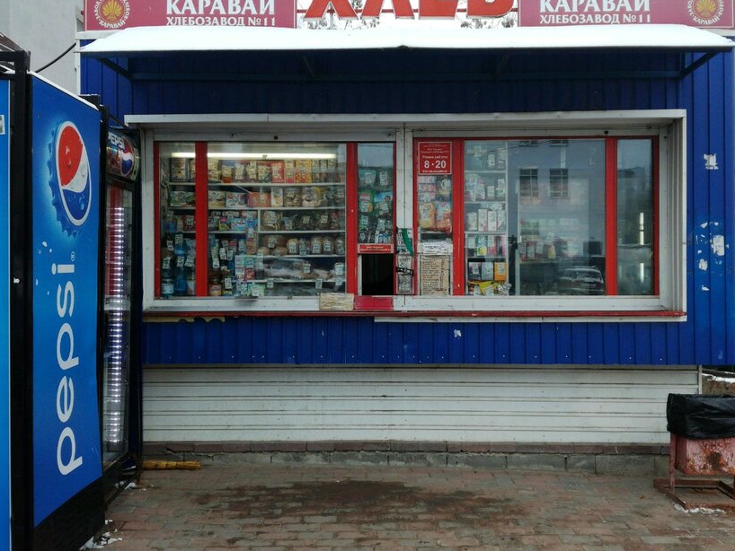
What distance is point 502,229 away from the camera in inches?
250

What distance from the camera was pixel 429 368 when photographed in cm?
622

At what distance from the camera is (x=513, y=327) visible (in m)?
6.01

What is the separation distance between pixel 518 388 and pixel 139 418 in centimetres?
331

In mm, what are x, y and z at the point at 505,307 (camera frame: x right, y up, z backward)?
(1239, -286, -6190)

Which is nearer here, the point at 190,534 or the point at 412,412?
the point at 190,534

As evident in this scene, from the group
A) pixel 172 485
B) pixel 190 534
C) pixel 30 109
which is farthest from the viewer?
pixel 172 485

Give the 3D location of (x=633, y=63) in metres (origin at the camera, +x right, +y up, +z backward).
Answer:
(2.32, 1.85, -5.94)

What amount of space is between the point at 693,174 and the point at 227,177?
4150 mm

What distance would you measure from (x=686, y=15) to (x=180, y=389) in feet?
18.0

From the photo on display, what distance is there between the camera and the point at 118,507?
17.6 ft

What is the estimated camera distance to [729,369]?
12.5 m

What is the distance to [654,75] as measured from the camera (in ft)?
19.4

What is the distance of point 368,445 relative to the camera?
6.21m

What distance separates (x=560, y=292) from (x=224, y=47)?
354 cm

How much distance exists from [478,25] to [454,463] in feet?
16.6

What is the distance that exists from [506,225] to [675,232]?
1.48m

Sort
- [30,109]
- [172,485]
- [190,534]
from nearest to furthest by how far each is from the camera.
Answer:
[30,109]
[190,534]
[172,485]

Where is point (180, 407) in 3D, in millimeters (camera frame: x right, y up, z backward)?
(-1679, -1191, -6338)

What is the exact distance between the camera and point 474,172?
20.7ft

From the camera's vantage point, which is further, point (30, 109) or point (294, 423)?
point (294, 423)

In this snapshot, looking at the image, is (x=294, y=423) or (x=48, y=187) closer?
(x=48, y=187)

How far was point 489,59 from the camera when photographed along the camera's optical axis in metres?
5.96
